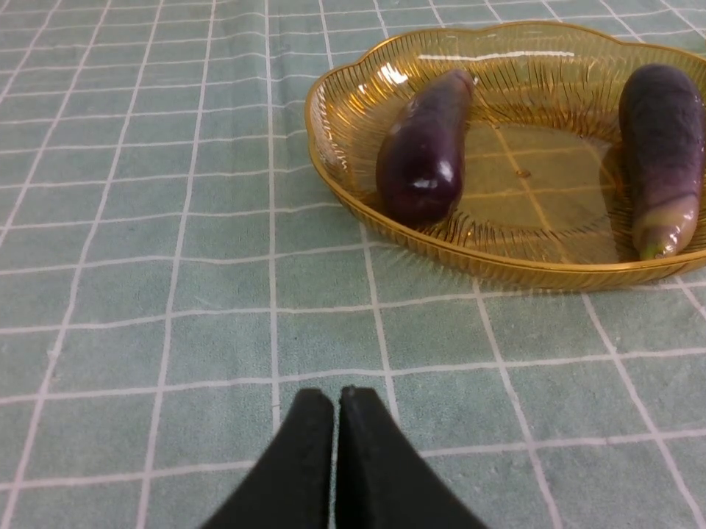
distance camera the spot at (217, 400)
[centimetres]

About 26.7 cm.

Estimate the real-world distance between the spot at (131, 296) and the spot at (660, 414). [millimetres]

About 233 mm.

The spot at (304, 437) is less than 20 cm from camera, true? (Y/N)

Y.

